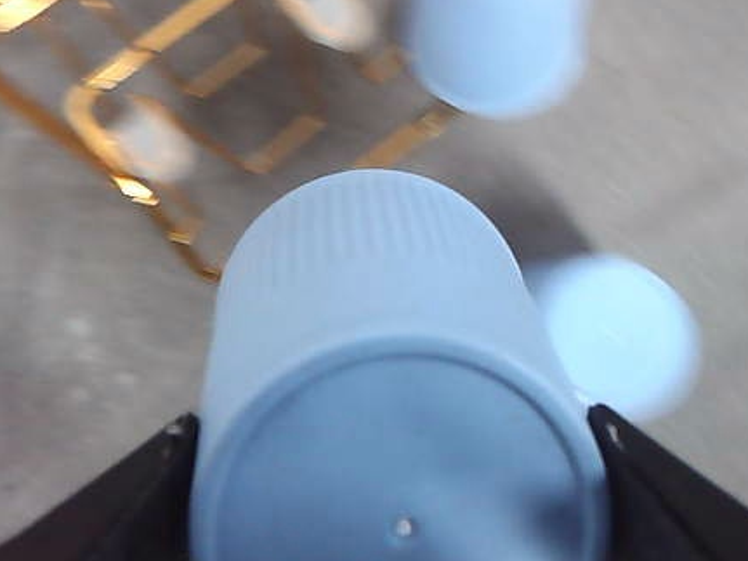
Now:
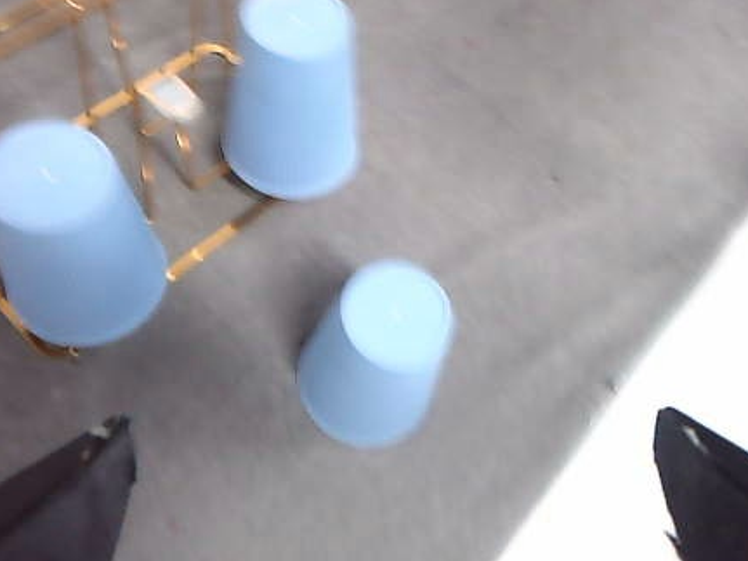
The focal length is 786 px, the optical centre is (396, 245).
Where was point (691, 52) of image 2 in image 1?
out of view
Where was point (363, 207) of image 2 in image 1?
[580, 115]
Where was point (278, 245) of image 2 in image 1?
[466, 162]
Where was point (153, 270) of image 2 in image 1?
hidden
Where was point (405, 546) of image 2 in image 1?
hidden
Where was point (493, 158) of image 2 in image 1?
out of view
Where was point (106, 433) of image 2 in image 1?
on the gripper
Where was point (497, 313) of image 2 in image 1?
[742, 274]
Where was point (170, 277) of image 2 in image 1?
hidden
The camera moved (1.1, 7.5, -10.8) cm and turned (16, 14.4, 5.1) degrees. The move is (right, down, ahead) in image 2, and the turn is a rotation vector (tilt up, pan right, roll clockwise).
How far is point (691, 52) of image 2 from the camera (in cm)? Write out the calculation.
Match in image 1: out of view, so can't triangulate
Depth by eye ≈ 68.0 cm
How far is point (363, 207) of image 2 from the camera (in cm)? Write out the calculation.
Match in image 1: (580, 115)
Lens distortion: small
With the camera's turn undone = (580, 115) rotated by (-16, -14.4, -5.1) degrees = (375, 331)
Shift in y = 331 - 207 = 124 px
Pixels from centre = 331 - 245 = 86 px
Depth = (focal length * move down - pixels from centre * move ahead) / shift = (786 * 7.5 - 86 * (-10.8)) / 124 = (5895 - (-928.8)) / 124 = 6823.8 / 124 = 55.0 cm
